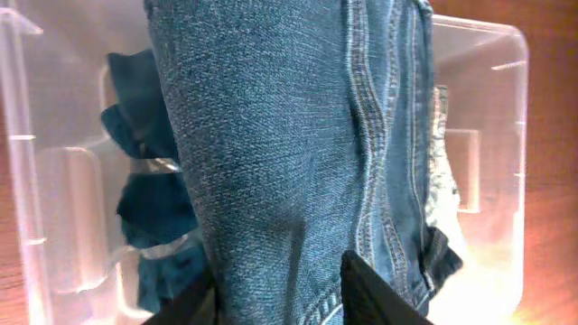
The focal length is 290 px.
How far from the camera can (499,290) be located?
0.30 meters

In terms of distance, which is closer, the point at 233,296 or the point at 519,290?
the point at 233,296

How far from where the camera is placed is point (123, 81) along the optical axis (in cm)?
22.6

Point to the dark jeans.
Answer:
(270, 162)

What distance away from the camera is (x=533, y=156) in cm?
51.6

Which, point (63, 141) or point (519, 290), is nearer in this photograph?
point (63, 141)

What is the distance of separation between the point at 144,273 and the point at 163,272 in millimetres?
33

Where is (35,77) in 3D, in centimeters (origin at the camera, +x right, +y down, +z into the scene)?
(-21.4, -7.2, 24.4)

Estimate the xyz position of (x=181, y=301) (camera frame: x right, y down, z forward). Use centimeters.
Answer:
(-2.4, 3.0, 6.4)

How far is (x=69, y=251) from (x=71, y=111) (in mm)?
121

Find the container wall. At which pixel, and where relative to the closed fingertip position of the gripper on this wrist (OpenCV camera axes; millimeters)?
[492, 135], offset (209, -61, 202)

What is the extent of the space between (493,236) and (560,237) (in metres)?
0.41

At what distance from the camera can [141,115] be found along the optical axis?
0.717 ft

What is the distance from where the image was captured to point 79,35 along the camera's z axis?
255 mm

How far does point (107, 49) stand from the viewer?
26.3 cm

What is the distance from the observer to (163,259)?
0.727 feet

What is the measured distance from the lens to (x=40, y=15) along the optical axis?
0.800 ft

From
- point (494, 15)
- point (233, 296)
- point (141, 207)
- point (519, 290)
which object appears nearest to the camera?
point (233, 296)

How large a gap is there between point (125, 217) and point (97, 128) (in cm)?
10.4
